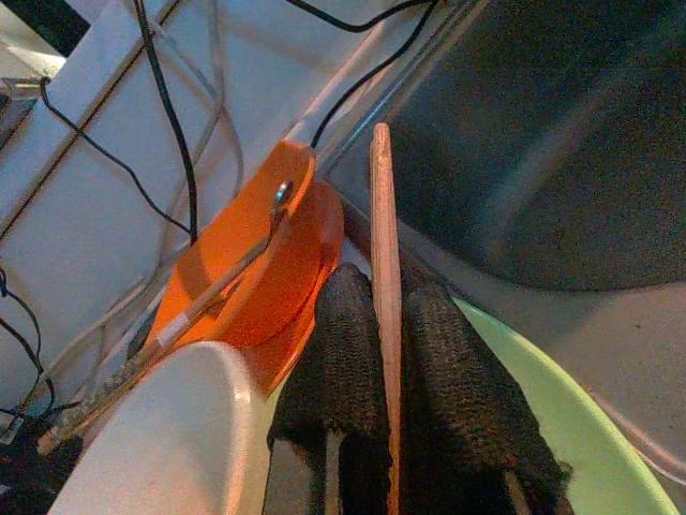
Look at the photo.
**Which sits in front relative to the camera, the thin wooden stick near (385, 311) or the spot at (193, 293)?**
The thin wooden stick near (385, 311), by the look of it.

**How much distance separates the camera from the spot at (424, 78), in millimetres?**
Depth: 396 mm.

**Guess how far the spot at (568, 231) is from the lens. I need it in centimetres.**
About 38.5 cm from the camera.

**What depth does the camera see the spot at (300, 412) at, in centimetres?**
It's about 6.2 cm away.

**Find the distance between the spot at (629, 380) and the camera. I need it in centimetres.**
Depth: 12.7 cm.

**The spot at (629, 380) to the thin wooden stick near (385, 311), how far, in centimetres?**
It's about 9.2 cm.

